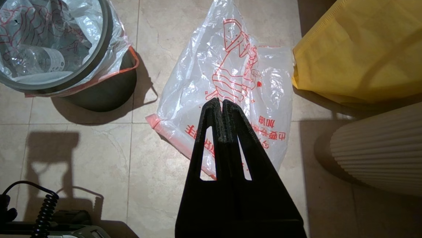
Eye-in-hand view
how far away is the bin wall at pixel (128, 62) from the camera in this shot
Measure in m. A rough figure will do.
0.53
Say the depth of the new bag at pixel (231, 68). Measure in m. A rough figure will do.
0.63
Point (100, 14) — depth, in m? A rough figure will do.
0.46
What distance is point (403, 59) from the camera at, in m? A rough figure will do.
0.43
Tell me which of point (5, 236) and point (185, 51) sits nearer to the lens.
point (5, 236)
